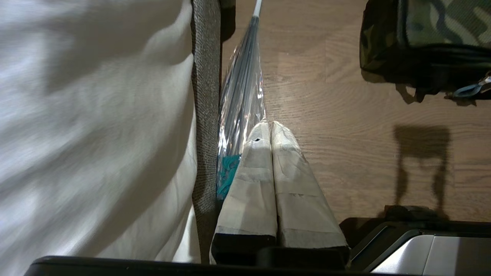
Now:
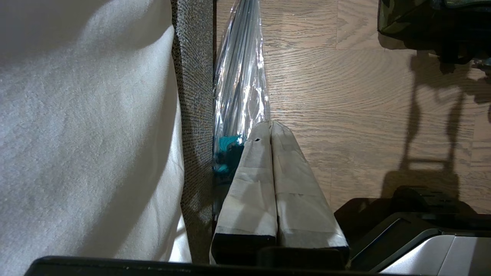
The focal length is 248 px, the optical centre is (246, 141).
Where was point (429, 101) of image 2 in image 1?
[410, 127]
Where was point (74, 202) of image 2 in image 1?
[137, 146]
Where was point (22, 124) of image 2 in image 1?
[118, 89]
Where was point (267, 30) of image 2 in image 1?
[265, 66]
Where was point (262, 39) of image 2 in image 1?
[261, 73]
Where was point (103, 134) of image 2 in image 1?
[152, 112]
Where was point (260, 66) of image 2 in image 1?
[259, 96]
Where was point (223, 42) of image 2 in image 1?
[227, 76]
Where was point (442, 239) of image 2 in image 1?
[423, 239]
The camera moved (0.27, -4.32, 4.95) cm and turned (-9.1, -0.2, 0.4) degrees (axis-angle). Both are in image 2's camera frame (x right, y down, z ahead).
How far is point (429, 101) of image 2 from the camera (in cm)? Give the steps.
In image 1: (410, 127)
Lens distortion: small
Corrected for the turn = (410, 127) rotated by (9.1, 0.2, -0.4) degrees = (415, 86)
Parallax in y = 86 - 101 = -15 px
Pixels from centre = 86 - 141 = -55 px
Depth = (focal length * move down - pixels from centre * move ahead) / parallax = (248 * (-4.32) - (-55) * 4.95) / (-15) = (-1071.36 - (-272.25)) / (-15) = -799.11 / (-15) = 53.3 cm
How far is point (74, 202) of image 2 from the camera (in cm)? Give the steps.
In image 1: (137, 146)
Lens distortion: small
Corrected for the turn = (137, 146) rotated by (9.1, 0.2, -0.4) degrees = (137, 107)
Parallax in y = 107 - 202 = -95 px
Pixels from centre = 107 - 141 = -34 px
Depth = (focal length * move down - pixels from centre * move ahead) / parallax = (248 * (-4.32) - (-34) * 4.95) / (-95) = (-1071.36 - (-168.3)) / (-95) = -903.06 / (-95) = 9.5 cm
